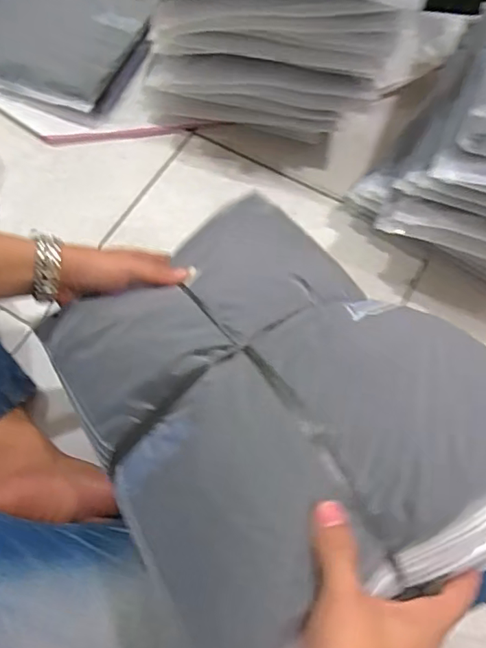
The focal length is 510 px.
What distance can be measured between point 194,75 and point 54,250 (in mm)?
376

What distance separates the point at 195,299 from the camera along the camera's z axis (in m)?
0.437

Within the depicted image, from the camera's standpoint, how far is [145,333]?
425 mm

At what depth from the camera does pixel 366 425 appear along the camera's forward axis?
0.344 m

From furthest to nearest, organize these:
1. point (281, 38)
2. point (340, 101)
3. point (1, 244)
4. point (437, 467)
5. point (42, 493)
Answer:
point (340, 101) > point (281, 38) > point (42, 493) > point (1, 244) > point (437, 467)

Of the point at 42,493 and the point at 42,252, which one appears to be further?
the point at 42,493

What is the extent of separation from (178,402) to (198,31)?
479 millimetres

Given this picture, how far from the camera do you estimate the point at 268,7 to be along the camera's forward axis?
59.2cm

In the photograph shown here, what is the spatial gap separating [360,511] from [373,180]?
0.487 meters

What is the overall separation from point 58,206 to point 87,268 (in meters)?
0.319

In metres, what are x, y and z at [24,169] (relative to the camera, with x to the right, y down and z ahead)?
(-0.322, -0.226, 0.738)

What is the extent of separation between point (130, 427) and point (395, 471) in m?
0.201

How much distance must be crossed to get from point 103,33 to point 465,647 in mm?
940

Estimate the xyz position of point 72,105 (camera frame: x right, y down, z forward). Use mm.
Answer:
(-257, -324, 767)

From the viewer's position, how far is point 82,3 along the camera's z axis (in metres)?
0.851

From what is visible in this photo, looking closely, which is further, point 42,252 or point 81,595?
point 42,252

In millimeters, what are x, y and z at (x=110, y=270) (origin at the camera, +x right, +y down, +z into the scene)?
(-123, -48, 462)

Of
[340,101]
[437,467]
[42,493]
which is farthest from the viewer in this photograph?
[340,101]

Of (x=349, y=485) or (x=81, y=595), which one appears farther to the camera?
(x=81, y=595)

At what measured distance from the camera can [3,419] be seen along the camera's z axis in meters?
0.541

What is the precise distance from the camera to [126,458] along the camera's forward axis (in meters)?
0.394

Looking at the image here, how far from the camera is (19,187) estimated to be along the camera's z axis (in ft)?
2.413

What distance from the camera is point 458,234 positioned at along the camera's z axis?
0.618 metres
